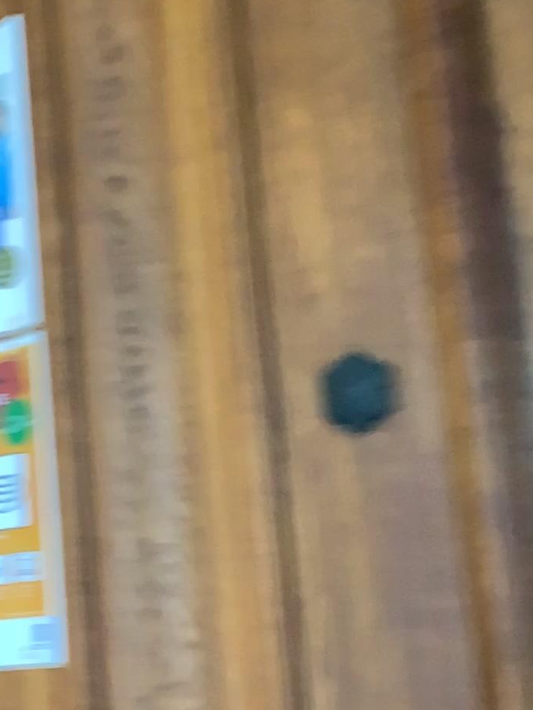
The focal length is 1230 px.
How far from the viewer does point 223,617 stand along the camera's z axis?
3.29ft

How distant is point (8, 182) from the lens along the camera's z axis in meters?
1.15

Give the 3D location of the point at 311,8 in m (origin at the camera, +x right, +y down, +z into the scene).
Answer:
(0.04, -0.29, 1.07)

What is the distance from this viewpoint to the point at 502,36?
3.25 ft

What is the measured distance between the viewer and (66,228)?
3.63 ft

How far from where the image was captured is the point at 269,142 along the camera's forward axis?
1059 mm

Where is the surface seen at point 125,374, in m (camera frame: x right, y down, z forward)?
(-0.12, 0.02, 1.08)

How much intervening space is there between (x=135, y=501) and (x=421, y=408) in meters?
0.26

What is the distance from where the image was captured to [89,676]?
1.03 metres

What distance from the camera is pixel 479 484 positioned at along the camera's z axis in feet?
3.05

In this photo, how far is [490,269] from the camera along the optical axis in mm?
957

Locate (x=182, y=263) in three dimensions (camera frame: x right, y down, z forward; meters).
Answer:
(-0.07, -0.08, 1.08)

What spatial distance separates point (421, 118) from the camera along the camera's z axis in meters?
0.99
